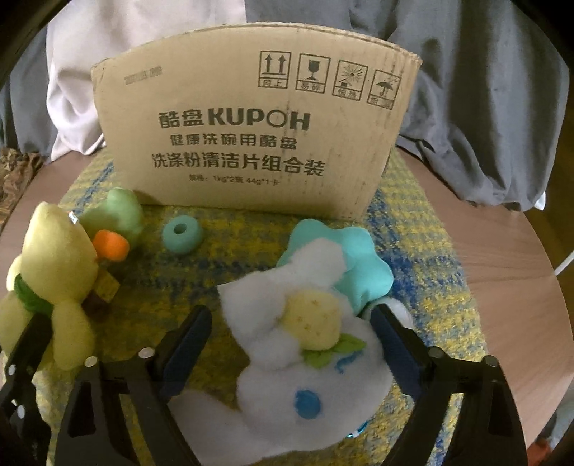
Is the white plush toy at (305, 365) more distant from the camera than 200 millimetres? no
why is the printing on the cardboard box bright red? the printing on the box is actually black, not red.
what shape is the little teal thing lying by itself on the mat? it's round, like a small ring or disc.
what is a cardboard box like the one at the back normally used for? it's normally used for packing, storing or shipping things.
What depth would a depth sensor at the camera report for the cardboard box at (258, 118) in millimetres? 121
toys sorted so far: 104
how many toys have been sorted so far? 104 toys
